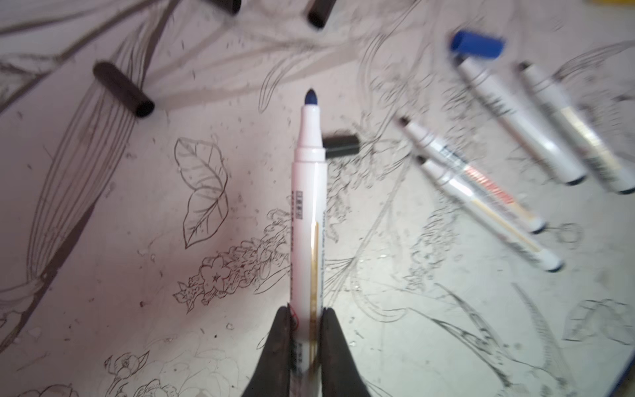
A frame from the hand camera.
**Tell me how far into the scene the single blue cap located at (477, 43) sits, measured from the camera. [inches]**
It's 6.4 in away.

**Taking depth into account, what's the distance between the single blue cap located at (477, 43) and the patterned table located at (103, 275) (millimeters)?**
I'd say 293 mm.

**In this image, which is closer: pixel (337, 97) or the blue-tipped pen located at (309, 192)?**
The blue-tipped pen located at (309, 192).

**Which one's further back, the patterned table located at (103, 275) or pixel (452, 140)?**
Pixel (452, 140), it's more distant.

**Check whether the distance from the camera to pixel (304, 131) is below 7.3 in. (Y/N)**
Y

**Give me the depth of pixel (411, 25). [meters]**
Looks like 0.170 m.

